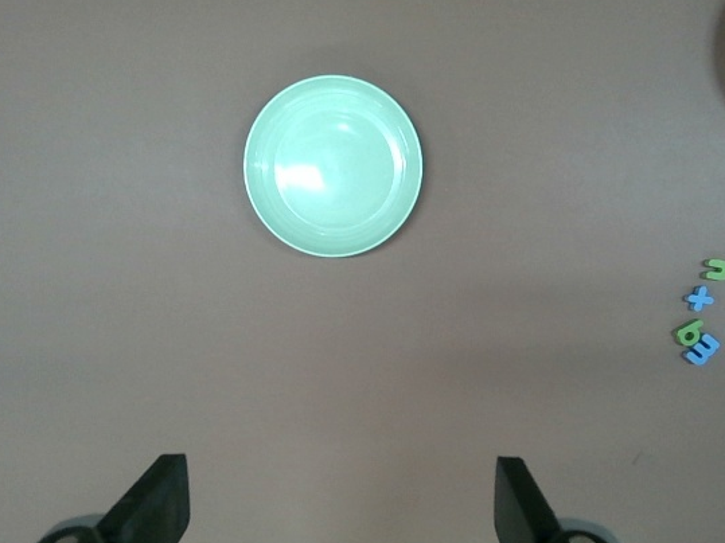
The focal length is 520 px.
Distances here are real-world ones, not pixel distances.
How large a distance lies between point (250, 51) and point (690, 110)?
50.7 cm

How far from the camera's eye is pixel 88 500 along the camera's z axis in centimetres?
65.6

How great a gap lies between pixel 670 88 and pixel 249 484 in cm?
68.9

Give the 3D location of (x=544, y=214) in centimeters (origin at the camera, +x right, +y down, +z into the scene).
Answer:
(21.2, -6.7, 60.6)

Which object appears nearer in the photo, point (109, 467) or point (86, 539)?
point (86, 539)

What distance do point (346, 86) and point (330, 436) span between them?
412 millimetres

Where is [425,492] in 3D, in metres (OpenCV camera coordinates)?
(0.079, 0.278, 0.641)

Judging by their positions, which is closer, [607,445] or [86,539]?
[86,539]

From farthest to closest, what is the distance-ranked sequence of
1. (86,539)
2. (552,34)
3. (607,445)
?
(607,445) → (552,34) → (86,539)

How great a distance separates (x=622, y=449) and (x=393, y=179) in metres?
0.43

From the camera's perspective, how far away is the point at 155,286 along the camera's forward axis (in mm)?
628

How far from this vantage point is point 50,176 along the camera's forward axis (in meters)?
0.62

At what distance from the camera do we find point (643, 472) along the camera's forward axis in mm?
630

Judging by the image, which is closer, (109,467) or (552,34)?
(552,34)

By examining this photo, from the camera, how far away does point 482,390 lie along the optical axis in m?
0.63

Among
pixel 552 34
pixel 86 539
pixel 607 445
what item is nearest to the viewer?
pixel 86 539

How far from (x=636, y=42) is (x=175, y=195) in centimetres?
55.6

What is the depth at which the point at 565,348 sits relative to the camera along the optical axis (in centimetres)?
62.0

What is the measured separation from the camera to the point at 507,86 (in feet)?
1.95

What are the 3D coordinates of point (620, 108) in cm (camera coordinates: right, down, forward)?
(29.5, -18.7, 59.2)

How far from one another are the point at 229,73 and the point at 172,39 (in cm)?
7.4

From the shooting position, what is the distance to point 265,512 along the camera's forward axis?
0.65 m

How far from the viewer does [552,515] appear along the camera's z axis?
0.378 ft
